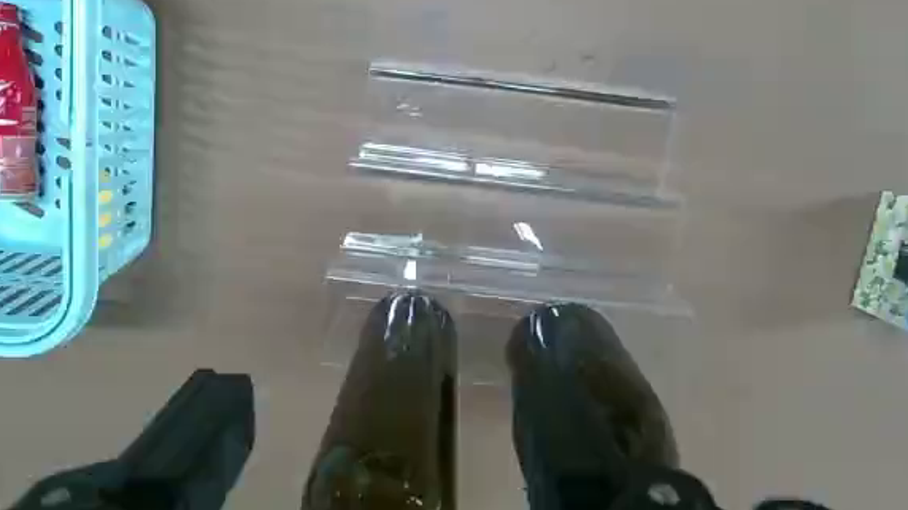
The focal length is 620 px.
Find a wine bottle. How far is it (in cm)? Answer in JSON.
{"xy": [378, 499], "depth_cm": 26.1}
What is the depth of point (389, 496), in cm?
26.3
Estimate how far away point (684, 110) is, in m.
0.592
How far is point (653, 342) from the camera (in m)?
0.629
